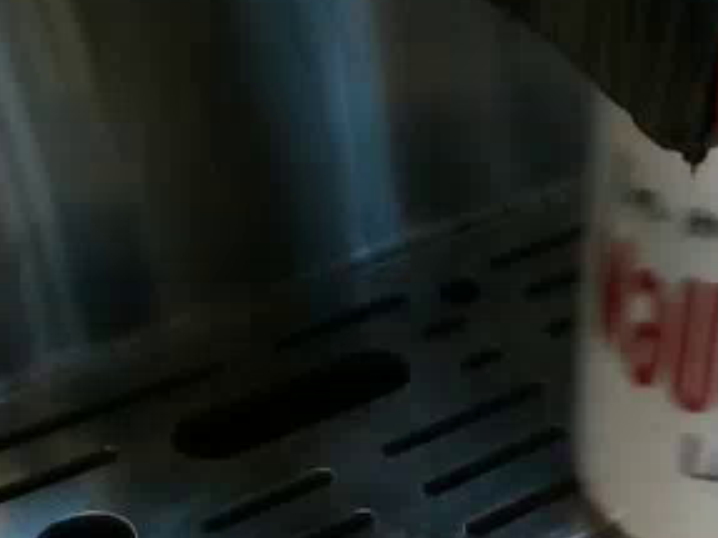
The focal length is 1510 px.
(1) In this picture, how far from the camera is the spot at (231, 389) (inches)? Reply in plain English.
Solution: I'd estimate 13.2 inches.
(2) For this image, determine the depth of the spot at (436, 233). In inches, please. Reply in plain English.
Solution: I'd say 15.2 inches.
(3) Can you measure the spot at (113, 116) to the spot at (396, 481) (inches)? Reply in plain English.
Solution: About 3.8 inches, straight-line.
